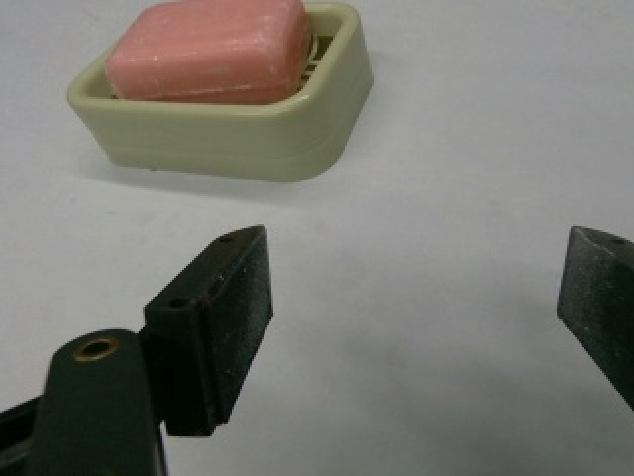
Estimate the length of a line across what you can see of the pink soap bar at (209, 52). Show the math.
Physical size: about 7.6 cm
Opposite edges: (113, 52), (306, 52)
Size in the image = 306 - 113 = 193 px
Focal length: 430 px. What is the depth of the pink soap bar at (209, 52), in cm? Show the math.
Depth = focal length * physical size / size in the image = 430 * 7.6 / 193 = 16.9 cm
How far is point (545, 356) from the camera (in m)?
0.123
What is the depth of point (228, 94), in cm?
17.3
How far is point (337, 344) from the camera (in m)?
0.134
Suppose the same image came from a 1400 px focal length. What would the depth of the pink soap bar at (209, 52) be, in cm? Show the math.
Depth = focal length * physical size / size in the image = 1400 * 7.6 / 193 = 55.1 cm
